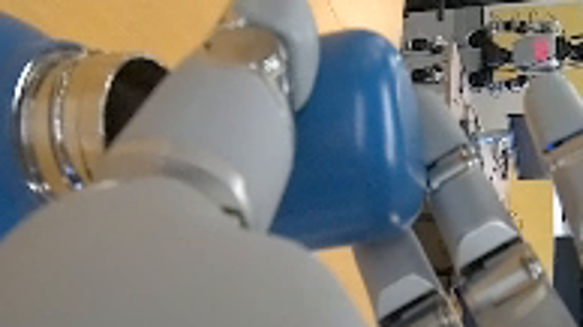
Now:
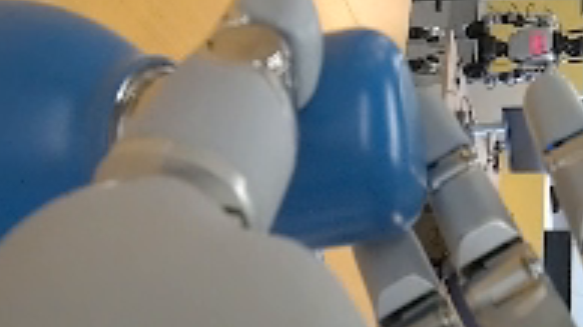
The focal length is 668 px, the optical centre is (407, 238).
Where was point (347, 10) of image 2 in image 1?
[336, 19]
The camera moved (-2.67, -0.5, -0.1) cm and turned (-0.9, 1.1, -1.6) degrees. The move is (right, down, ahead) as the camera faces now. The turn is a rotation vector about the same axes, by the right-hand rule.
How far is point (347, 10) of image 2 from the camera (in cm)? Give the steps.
In image 1: (336, 19)
Lens distortion: small, but non-square pixels can throw off triangulation
Depth ≈ 90.5 cm
